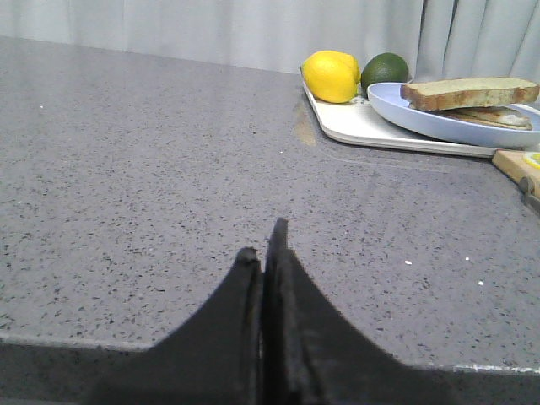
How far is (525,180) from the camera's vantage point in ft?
1.267

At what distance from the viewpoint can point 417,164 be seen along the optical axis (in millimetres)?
424

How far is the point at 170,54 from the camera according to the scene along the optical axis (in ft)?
2.427

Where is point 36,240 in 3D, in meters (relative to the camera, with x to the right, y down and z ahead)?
(-0.133, 0.033, 0.238)

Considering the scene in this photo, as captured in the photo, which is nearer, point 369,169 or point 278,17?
point 369,169

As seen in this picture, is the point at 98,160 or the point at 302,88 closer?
the point at 98,160

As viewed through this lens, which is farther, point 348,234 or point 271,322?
point 348,234

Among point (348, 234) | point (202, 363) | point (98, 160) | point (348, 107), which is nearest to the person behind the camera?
point (202, 363)

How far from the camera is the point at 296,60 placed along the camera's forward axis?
761 mm

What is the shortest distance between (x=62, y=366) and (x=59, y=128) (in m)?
0.269

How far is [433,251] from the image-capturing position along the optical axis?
0.919ft

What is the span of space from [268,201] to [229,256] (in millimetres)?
77

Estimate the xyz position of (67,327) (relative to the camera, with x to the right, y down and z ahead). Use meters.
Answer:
(-0.091, 0.064, 0.186)

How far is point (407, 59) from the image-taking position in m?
0.755

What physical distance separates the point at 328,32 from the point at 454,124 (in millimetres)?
382

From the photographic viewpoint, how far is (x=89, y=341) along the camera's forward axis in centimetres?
18.1

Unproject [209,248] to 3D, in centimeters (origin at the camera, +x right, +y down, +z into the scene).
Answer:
(-3.7, 3.9, 25.1)

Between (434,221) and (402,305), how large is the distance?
112 millimetres

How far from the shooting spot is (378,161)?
1.370 ft

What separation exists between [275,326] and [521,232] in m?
0.299

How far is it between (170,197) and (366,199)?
15.5 cm

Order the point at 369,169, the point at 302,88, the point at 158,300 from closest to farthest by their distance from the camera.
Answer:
the point at 158,300 → the point at 369,169 → the point at 302,88

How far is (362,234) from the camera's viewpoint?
287 millimetres
